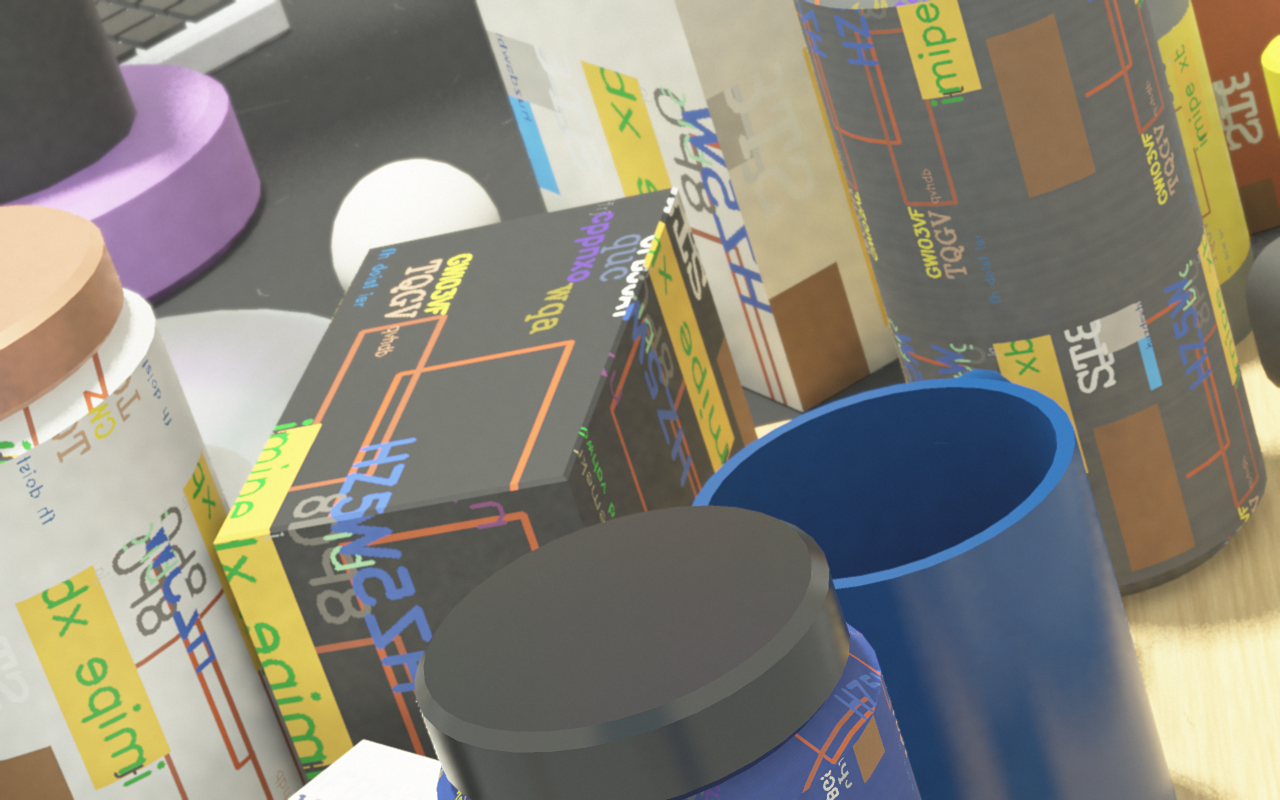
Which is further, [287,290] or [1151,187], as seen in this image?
[287,290]

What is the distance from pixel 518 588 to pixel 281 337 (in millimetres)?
370

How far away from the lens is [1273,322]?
737mm

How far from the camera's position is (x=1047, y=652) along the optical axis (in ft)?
1.952

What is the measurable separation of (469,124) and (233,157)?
0.071 m

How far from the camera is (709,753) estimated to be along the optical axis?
49.7 centimetres

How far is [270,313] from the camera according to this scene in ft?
2.974

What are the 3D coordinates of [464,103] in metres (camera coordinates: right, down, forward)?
(-0.050, -0.085, 1.055)

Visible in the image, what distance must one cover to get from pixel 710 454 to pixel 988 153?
0.116 m

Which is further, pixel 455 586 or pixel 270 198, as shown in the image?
pixel 270 198

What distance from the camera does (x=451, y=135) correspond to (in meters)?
1.036

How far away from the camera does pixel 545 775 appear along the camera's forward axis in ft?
1.638

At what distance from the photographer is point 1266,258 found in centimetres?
74.0

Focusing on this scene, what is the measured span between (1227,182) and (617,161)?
143 mm

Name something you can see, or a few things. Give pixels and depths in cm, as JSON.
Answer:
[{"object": "mug", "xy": [982, 613], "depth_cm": 58.6}]

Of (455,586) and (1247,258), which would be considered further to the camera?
(1247,258)

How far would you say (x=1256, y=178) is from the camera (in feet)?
2.706

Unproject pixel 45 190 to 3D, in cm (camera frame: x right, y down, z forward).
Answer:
(-16.0, -5.6, 99.0)
